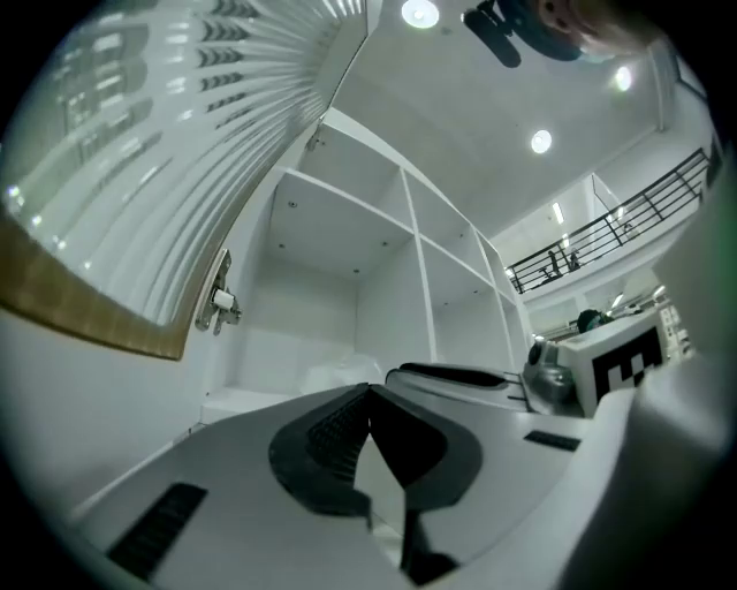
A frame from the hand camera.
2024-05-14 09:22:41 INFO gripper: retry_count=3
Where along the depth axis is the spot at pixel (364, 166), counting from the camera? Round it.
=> Roughly 0.49 m.
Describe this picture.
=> A fisheye view from a gripper shows its black-tipped jaws in front of a white cabinet with compartments, a ribbed glass door at the left, and ceiling lights and a railing beyond.
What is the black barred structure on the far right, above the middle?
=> A balcony railing.
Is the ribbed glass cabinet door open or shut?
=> The ribbed glass door is open.
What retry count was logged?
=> The logged retry count was 3.
